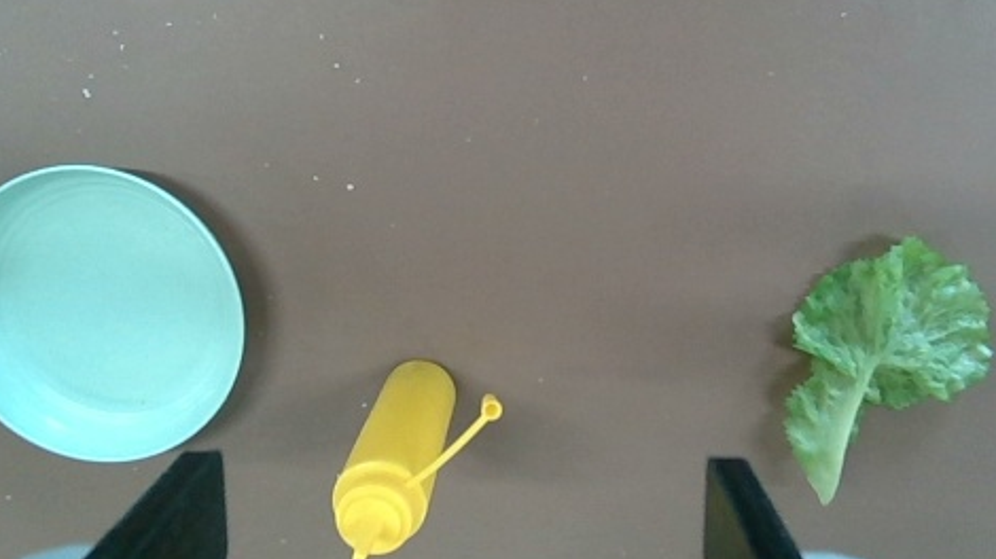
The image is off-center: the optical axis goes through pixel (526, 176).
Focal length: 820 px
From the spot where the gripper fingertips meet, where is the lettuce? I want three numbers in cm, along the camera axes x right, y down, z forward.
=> (23.7, 3.4, 34.4)
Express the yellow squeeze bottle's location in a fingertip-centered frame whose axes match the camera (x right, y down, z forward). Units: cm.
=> (-6.0, 9.4, 23.5)
